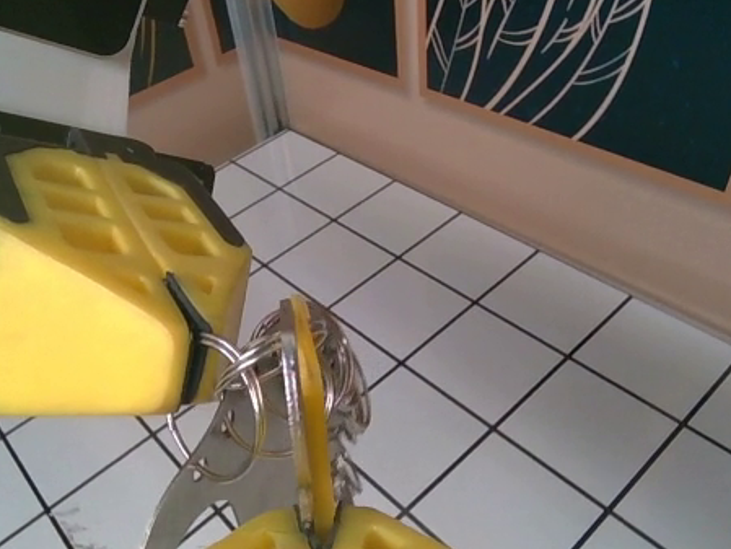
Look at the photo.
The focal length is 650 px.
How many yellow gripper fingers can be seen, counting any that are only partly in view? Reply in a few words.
Two yellow fingers.

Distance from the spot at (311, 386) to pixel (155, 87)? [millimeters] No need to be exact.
794 millimetres.

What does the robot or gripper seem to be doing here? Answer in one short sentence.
It seems to be handling a bunch of metal pieces on rings, possibly keys.

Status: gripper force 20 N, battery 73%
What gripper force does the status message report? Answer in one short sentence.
The reported gripper force is 20 N.

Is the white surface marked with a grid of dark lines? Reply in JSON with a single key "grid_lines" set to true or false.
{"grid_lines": true}

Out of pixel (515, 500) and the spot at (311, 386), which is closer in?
The spot at (311, 386).

